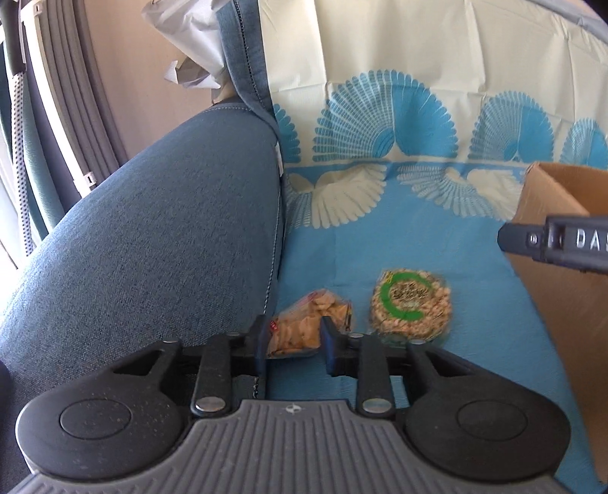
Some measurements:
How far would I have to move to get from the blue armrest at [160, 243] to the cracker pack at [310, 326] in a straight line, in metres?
about 0.134 m
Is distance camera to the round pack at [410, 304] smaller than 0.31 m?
yes
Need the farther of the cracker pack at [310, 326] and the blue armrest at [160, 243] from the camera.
the cracker pack
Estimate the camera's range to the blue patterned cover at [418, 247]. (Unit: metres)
about 0.334 m
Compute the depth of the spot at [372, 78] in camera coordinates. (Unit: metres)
about 0.387 m
